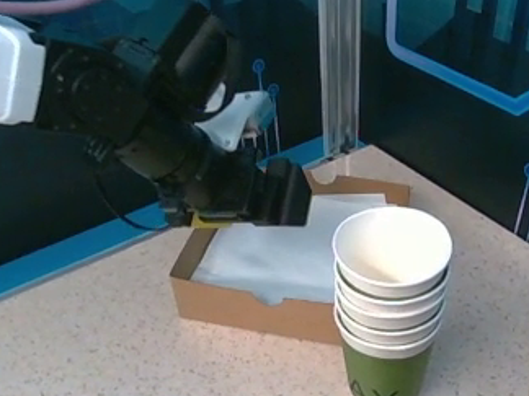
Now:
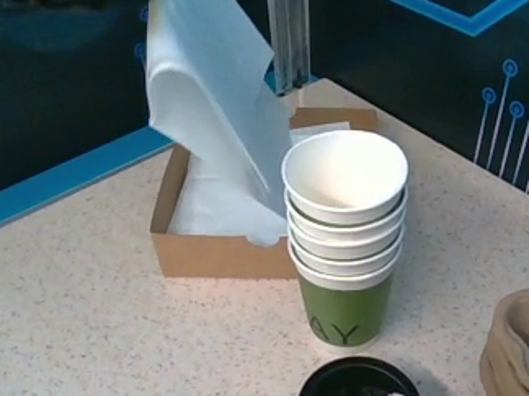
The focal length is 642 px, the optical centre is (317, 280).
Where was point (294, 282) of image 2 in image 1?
[337, 345]
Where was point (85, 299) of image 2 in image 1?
[136, 349]
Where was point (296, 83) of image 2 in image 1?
[343, 149]
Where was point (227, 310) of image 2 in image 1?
[271, 368]
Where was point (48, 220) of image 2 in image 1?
[104, 272]
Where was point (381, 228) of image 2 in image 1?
[424, 302]
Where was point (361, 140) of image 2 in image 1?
[409, 219]
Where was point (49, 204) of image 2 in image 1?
[107, 256]
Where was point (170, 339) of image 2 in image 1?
[215, 394]
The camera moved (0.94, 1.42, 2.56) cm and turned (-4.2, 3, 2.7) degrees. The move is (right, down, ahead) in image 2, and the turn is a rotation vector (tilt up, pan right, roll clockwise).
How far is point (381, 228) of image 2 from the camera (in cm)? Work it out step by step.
Same point in image 1: (424, 302)
Lens distortion: small
With the camera's turn undone = (424, 302) rotated by (4.2, -3, -2.7) degrees = (390, 251)
Disparity in y = 251 − 228 = 23 px
Pixels from centre = 251 − 280 = -29 px
Depth = (focal length × move down − pixels from centre × move ahead) ÷ disparity = (642 × 1.42 − (-29) × 2.56) ÷ 23 = (911.64 − (-74.24)) ÷ 23 = 985.88 ÷ 23 = 42.9 cm
